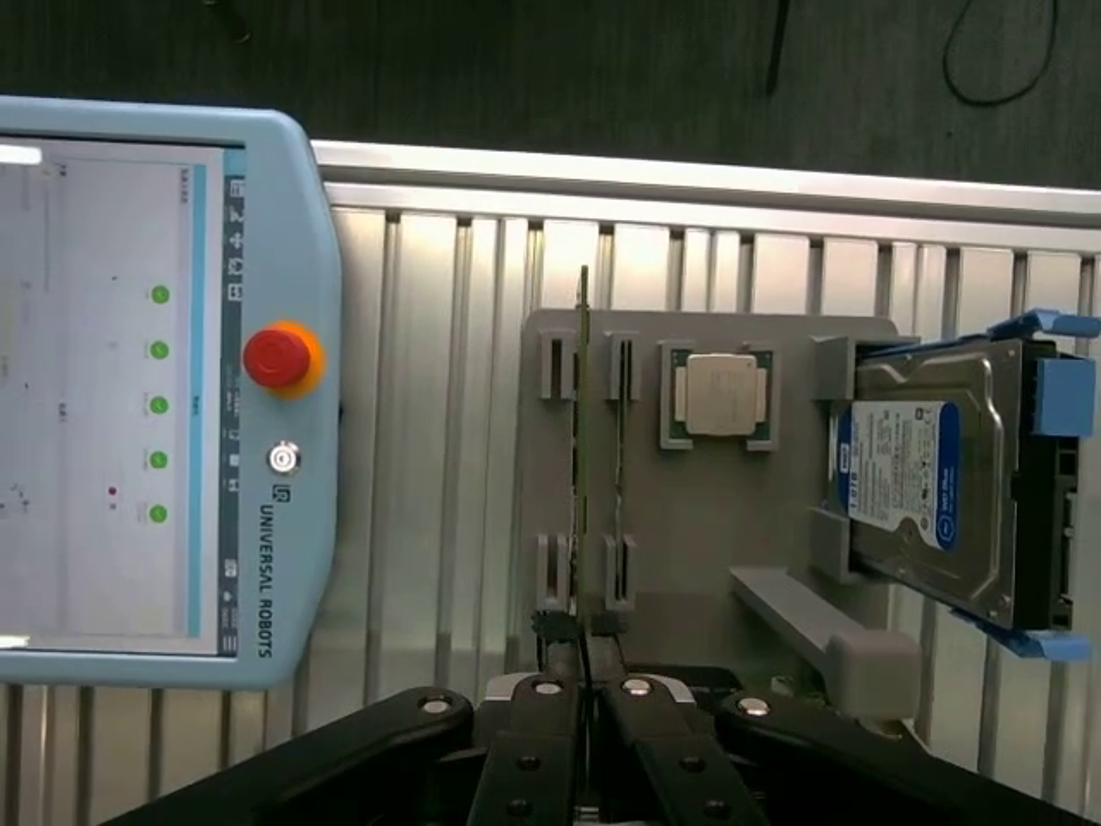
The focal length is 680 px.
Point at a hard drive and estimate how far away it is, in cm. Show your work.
Position in the image: (950, 486)
Edge pixels: (949, 604), (957, 343)
Apparent size = √((957 - 949)² + (604 - 343)²) = 261 px
Real size ≈ 10.3 cm
Distance from the camera = focal length × real size / apparent size = 680 × 10.3 / 261 = 26.8 cm
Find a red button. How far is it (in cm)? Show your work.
Position in the image: (277, 353)
Edge pixels: (243, 358), (310, 358)
Apparent size = 310 - 243 = 67 px
Real size ≈ 3.0 cm
Distance from the camera = focal length × real size / apparent size = 680 × 3.0 / 67 = 30.4 cm
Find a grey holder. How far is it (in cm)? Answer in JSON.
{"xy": [869, 666], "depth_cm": 24.1}
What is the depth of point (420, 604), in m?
0.381
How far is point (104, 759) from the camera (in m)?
0.380
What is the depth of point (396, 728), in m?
0.092
